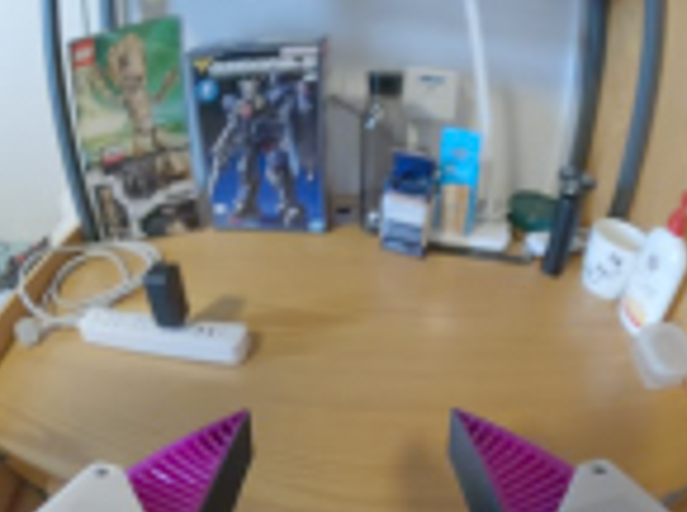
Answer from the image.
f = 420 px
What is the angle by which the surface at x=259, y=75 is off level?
around 87°
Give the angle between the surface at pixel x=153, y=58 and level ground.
around 84°
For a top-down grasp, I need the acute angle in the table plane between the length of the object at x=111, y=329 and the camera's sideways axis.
around 5°
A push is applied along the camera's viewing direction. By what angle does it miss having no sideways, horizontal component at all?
around 56°
